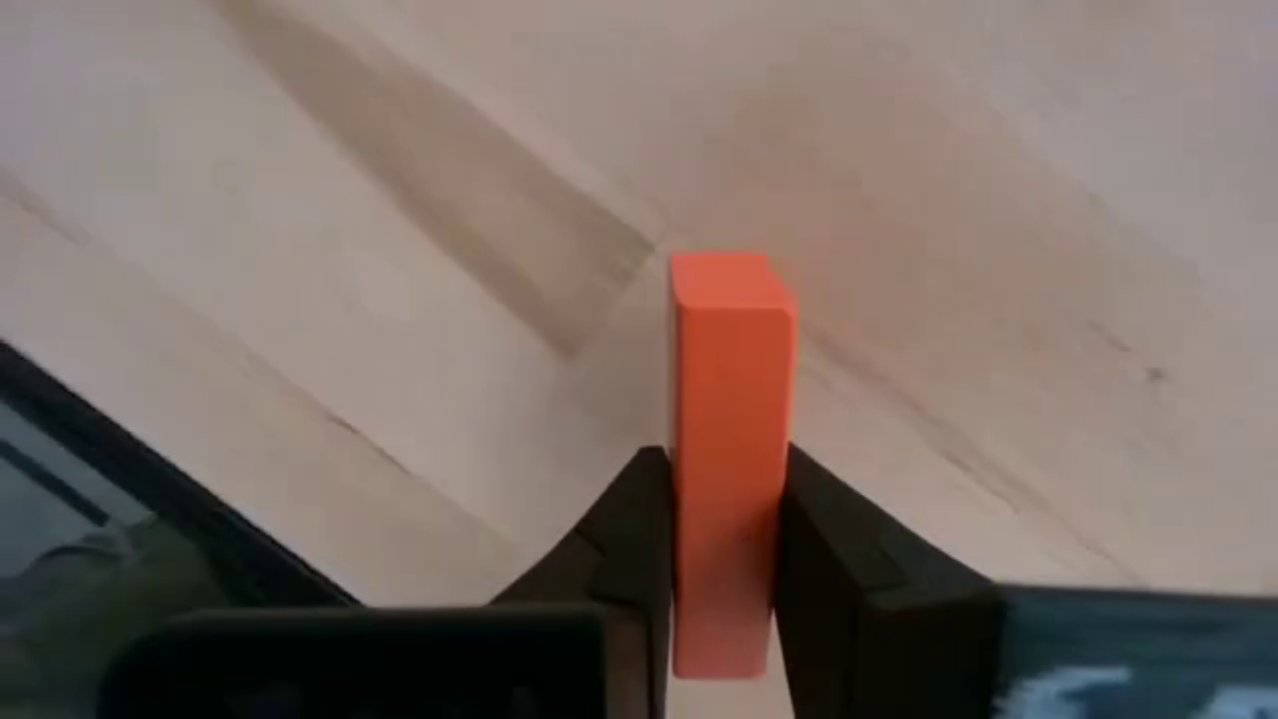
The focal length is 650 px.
How much distance separates the camera from the orange bar? (Unit: centimeters) Answer in JSON.
Answer:
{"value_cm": 8.0}
Planning a pinch grasp on the orange bar: how wide is it? (Unit: centimeters) Answer in JSON.
Answer:
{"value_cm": 1.4}
Can you estimate how long the orange bar is? (Unit: centimeters) Answer in JSON.
Answer:
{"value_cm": 6.3}
